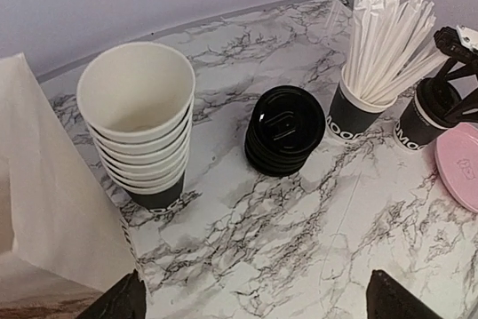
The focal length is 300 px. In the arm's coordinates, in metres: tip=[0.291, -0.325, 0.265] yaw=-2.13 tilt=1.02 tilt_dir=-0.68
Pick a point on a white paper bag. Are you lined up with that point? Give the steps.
White paper bag: pixel (44, 244)
Where the gripper would land if lowered straight down: (215, 305)
Error right in the image ≈ -0.087 m
Error up in the image ≈ 0.011 m
Image right, in the arm's axes = (cos(yaw), sin(yaw)) = (cos(-2.13), sin(-2.13)) = (-0.531, -0.848)
Image up, in the arm's axes = (-sin(yaw), cos(yaw)) = (0.848, -0.531)
Move = error right × image right + error up × image up = -0.087 × (-0.531, -0.848) + 0.011 × (0.848, -0.531) = (0.056, 0.068) m
Goal = tip + move = (0.291, -0.325) + (0.056, 0.068) = (0.347, -0.257) m
Distance to move = √(0.056² + 0.068²) = 0.088 m
Lined up (within 0.02 m)? 0.088 ≥ 0.02, so no
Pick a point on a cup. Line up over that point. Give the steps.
Cup: pixel (421, 123)
Where the gripper would land if lowered straight down: (215, 305)
Error right in the image ≈ 0.288 m
Error up in the image ≈ 0.229 m
Image right, in the arm's axes = (cos(yaw), sin(yaw)) = (cos(-2.13), sin(-2.13)) = (-0.531, -0.848)
Image up, in the arm's axes = (-sin(yaw), cos(yaw)) = (0.848, -0.531)
Move = error right × image right + error up × image up = 0.288 × (-0.531, -0.848) + 0.229 × (0.848, -0.531) = (0.041, -0.366) m
Goal = tip + move = (0.291, -0.325) + (0.041, -0.366) = (0.332, -0.691) m
Distance to move = √(0.041² + (-0.366)²) = 0.368 m
Lined up already (within 0.02 m)? 0.368 ≥ 0.02, so no
